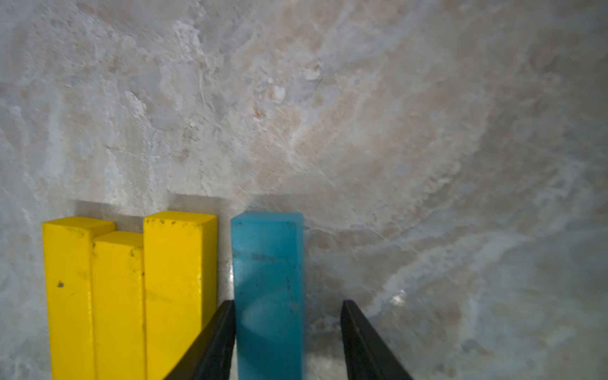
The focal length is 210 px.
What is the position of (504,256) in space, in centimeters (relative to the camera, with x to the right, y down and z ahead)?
(8.5, 2.4, 8.4)

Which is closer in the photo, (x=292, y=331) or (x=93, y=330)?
(x=292, y=331)

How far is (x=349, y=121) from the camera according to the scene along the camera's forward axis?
90 mm

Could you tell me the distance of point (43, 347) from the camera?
0.137 meters

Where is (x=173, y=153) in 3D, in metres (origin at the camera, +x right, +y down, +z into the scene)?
(-0.059, -0.017, 0.107)

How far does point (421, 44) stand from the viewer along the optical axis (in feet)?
0.272

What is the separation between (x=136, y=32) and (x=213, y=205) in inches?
3.45

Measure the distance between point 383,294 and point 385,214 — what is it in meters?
0.033

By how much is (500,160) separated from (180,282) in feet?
0.457

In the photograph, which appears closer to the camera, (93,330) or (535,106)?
(535,106)

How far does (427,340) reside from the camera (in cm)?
9.2

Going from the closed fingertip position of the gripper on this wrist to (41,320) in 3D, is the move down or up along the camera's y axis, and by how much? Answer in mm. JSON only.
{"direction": "down", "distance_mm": 26}

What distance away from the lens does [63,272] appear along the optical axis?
4.23 inches

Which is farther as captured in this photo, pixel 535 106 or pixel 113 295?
pixel 113 295

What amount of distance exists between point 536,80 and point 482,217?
49 mm

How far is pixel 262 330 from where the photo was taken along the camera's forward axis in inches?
3.41

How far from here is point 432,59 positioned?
0.083m

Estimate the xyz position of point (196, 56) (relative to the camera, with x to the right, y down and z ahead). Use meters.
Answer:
(-0.044, -0.059, 0.100)

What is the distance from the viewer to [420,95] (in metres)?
0.085

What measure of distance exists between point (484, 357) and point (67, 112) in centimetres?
23.1

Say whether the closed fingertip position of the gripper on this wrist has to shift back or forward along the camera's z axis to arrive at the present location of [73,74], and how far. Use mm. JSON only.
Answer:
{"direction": "forward", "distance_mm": 18}

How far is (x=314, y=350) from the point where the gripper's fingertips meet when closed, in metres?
0.024

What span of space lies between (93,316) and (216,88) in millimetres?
121

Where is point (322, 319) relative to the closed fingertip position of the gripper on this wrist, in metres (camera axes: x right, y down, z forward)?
(0.014, 0.006, 0.005)

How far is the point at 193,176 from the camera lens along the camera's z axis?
0.347 feet
